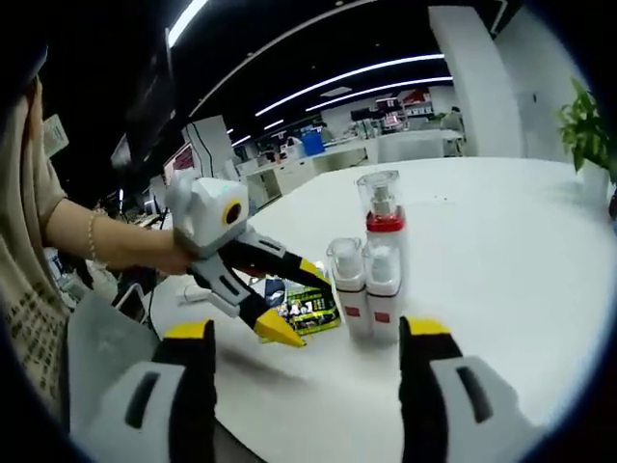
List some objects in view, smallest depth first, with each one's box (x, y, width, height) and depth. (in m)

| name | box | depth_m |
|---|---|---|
| clear bottle with red collar | [357, 171, 54, 129] | 0.169 |
| green and black packet | [264, 278, 77, 58] | 0.267 |
| blue box | [302, 131, 23, 25] | 2.856 |

